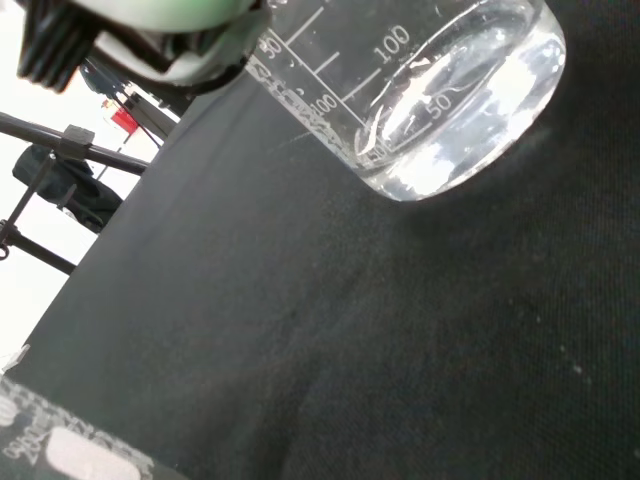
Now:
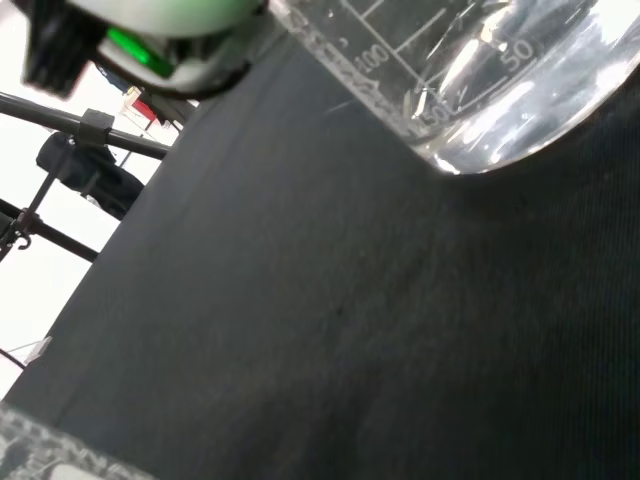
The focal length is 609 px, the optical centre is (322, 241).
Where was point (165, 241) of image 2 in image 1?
[142, 253]
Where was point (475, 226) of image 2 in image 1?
[401, 243]
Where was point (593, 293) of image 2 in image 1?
[474, 295]
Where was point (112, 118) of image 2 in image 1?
[92, 134]
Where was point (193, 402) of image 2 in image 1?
[164, 394]
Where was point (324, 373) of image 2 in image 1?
[277, 364]
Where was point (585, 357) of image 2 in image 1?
[463, 342]
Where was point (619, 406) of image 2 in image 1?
[480, 375]
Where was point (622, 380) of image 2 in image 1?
[484, 357]
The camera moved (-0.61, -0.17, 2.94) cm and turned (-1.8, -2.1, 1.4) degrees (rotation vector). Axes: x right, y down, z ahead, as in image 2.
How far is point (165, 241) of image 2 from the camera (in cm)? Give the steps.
In image 1: (142, 253)
Lens distortion: small
Corrected for the turn = (142, 253) rotated by (1.8, 2.1, -1.4) degrees = (166, 238)
Parallax in y = 238 − 241 = -3 px, too small to triangulate
Estimated depth ≈ 38.7 cm
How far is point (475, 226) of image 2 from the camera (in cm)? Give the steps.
In image 1: (401, 243)
Lens distortion: small
Corrected for the turn = (401, 243) rotated by (1.8, 2.1, -1.4) degrees = (424, 222)
Parallax in x = 424 − 475 = -51 px
Pixels from centre = 424 − 322 = 102 px
Depth = (focal length × move right − pixels from centre × move ahead) ÷ parallax = (609 × (-0.61) − 102 × 2.94) ÷ (-51) = (-371.49 − 299.88) ÷ (-51) = -671.37 ÷ (-51) = 13.2 cm
